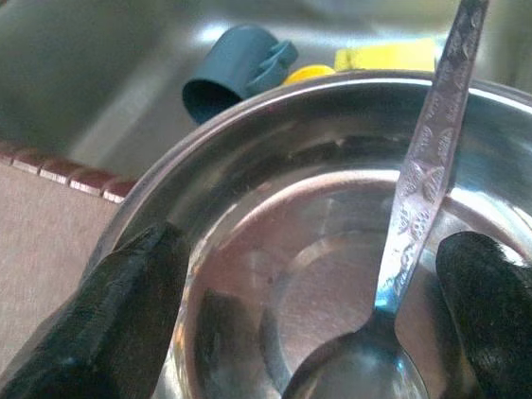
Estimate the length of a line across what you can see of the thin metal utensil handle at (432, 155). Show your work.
Physical span: about 1.2 cm
Edges: (409, 148), (452, 161)
Span in pixels = sqrt((452 - 409)^2 + (161 - 148)^2) = 45 px
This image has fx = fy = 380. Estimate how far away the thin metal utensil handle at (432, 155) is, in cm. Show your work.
Depth = focal length * physical span / span in pixels = 380 * 1.2 / 45 = 10.1 cm
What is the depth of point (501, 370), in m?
0.074
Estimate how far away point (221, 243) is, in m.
0.142
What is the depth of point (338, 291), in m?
0.126
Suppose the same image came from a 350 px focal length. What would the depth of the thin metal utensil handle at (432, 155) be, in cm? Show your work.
Depth = focal length * physical span / span in pixels = 350 * 1.2 / 45 = 9.3 cm
